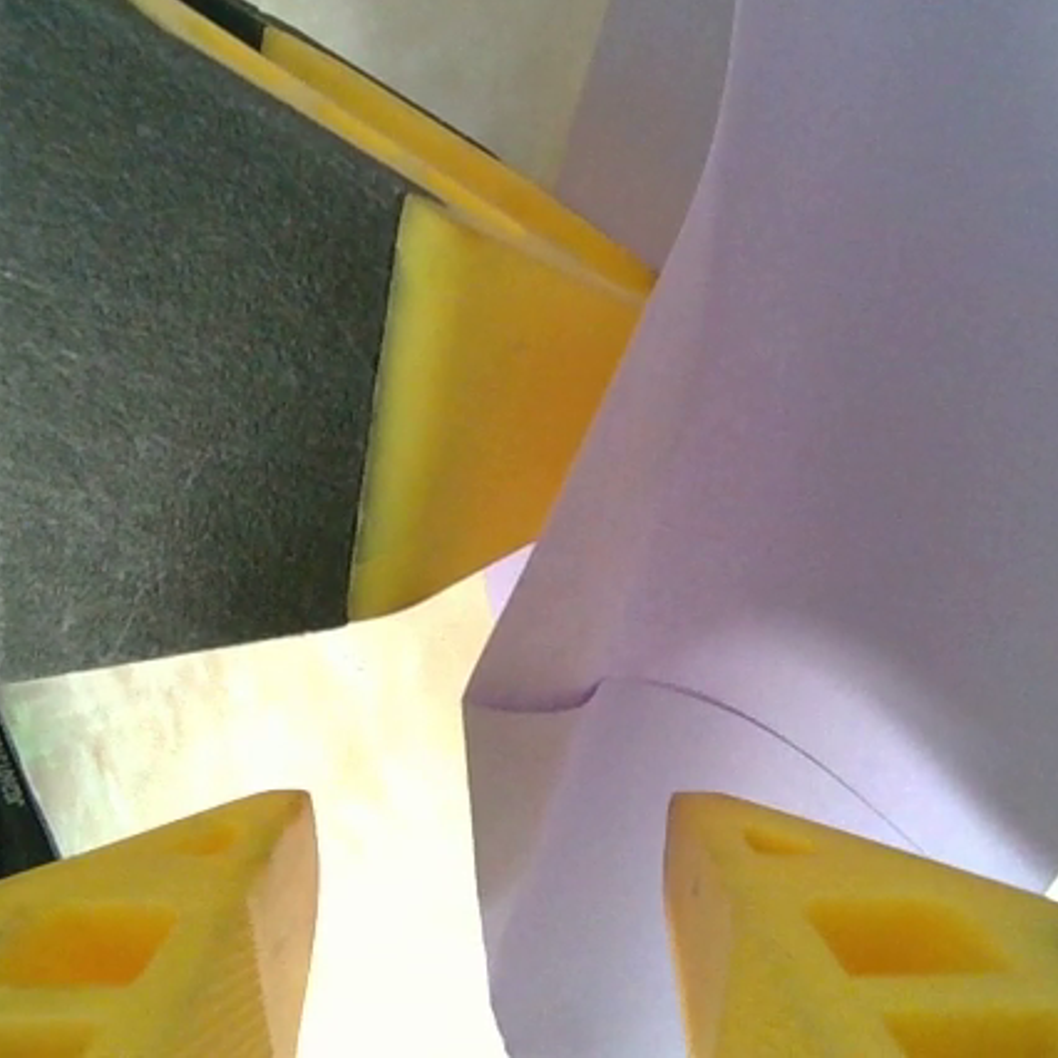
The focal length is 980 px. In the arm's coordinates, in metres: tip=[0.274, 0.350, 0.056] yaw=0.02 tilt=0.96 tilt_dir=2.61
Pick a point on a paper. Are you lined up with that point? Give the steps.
Paper: at (925, 492)
Going straight down, the gripper lands at: (765, 753)
Gap right in the image ≈ 0.021 m
Gap up in the image ≈ 0.033 m
Image right, in the arm's axes = (cos(yaw), sin(yaw)) = (cos(0.02), sin(0.02)) = (1.000, 0.020)
Image up, in the arm's axes = (-sin(yaw), cos(yaw)) = (-0.020, 1.000)
Move = gap right · image right + gap up · image up = 0.021 · (1.000, 0.020) + 0.033 · (-0.020, 1.000) = (0.020, 0.033) m
Goal = tip + move = (0.274, 0.350) + (0.020, 0.033) = (0.294, 0.383) m
Distance to move = √(0.020² + 0.033²) = 0.039 m
Lined up (within 0.02 m)? 0.039 ≥ 0.02, so no
